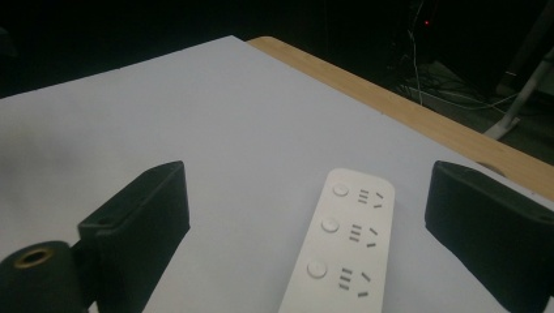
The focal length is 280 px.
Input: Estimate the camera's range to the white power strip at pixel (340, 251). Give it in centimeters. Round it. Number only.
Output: 22
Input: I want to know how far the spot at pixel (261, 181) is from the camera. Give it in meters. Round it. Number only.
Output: 0.32
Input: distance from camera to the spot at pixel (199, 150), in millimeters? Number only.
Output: 351
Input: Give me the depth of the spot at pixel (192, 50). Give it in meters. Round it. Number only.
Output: 0.57
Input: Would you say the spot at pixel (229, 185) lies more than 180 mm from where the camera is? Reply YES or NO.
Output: YES
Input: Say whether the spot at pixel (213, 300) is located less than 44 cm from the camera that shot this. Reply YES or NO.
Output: YES
